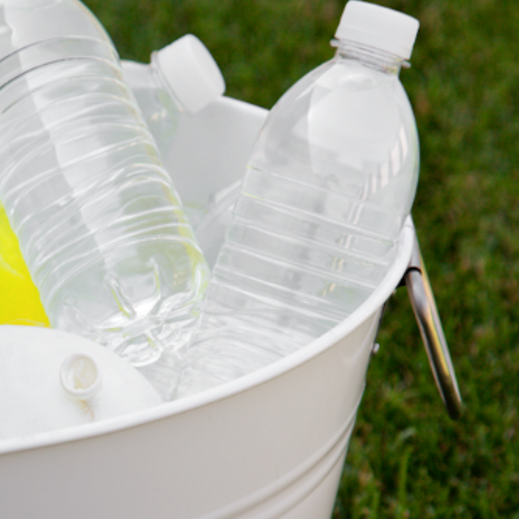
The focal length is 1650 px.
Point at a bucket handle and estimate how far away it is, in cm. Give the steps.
Location: (432, 331)
Edge pixels: (415, 230), (456, 418)
Size in pixels = √((456 - 415)² + (418 - 230)²) = 192 px
True size ≈ 7.5 cm
Depth = focal length × true size / size in pixels = 1650 × 7.5 / 192 = 64.5 cm
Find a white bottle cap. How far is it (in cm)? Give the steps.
Location: (378, 28)
Edge pixels: (341, 17), (415, 38)
Size in pixels = √((415 - 341)² + (38 - 17)²) = 77 px
True size ≈ 2.8 cm
Depth = focal length × true size / size in pixels = 1650 × 2.8 / 77 = 60.0 cm
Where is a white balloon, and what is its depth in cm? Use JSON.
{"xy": [3, 387], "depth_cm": 56.1}
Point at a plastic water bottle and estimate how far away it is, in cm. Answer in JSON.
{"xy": [73, 160], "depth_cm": 67.8}
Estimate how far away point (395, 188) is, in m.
0.640
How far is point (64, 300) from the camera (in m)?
0.667
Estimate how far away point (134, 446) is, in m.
0.533
